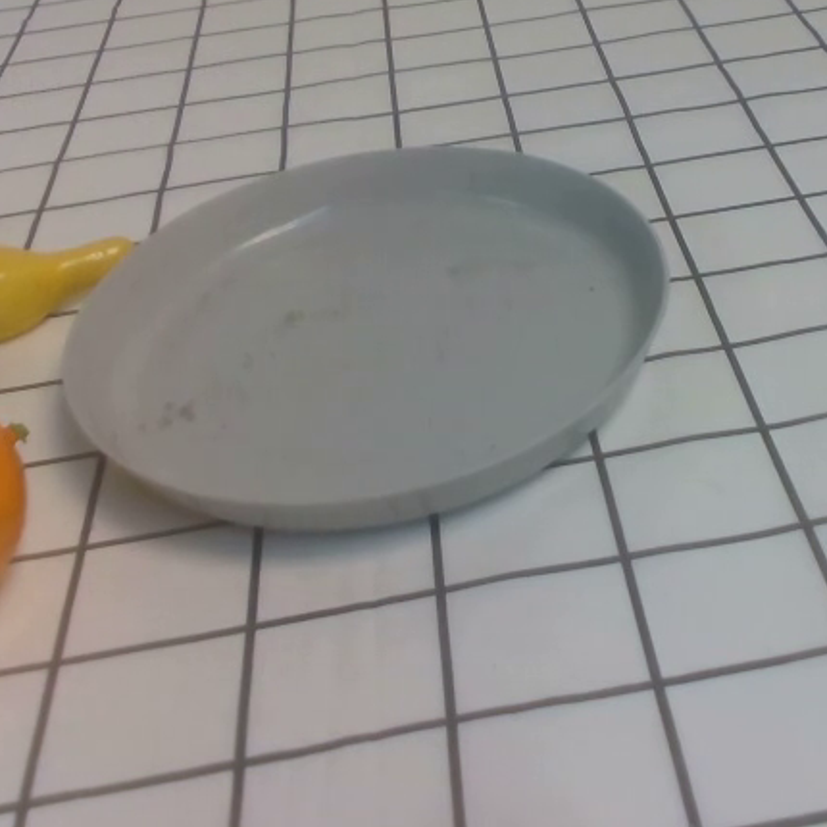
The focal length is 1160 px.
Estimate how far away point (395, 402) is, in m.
0.371
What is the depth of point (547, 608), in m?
0.307
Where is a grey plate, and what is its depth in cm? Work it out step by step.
Position in the image: (358, 329)
Edge pixels: (73, 420), (664, 262)
Apparent span = sqrt((664 - 73)^2 + (420 - 262)^2) = 612 px
Real span ≈ 19.4 cm
Distance = focal length * real span / apparent span = 1160 * 19.4 / 612 = 36.8 cm
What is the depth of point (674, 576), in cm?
31.4
